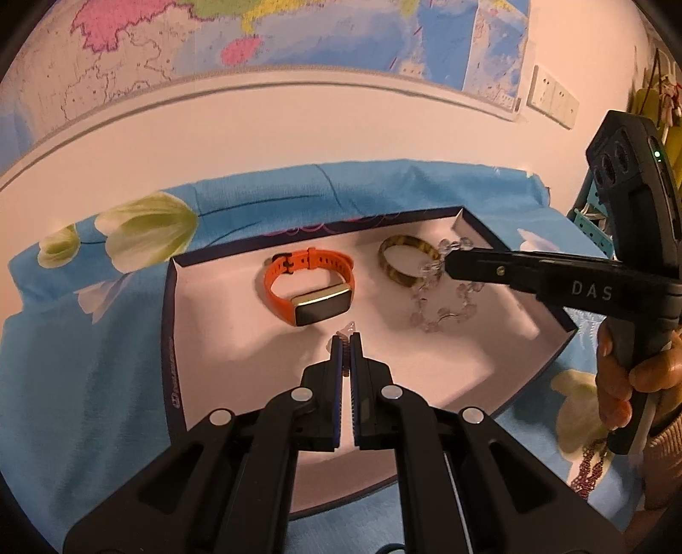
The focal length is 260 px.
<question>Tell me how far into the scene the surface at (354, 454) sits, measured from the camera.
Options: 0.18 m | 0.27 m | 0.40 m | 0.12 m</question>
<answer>0.12 m</answer>
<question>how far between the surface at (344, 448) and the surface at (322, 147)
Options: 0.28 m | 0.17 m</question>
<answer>0.28 m</answer>
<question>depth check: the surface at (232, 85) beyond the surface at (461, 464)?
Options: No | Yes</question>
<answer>Yes</answer>
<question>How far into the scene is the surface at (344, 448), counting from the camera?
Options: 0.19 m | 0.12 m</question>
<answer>0.12 m</answer>
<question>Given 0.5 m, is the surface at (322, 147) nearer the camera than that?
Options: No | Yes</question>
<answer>Yes</answer>
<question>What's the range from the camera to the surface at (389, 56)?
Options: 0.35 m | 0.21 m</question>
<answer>0.21 m</answer>
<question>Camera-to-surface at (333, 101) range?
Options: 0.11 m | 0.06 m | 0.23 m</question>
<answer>0.23 m</answer>
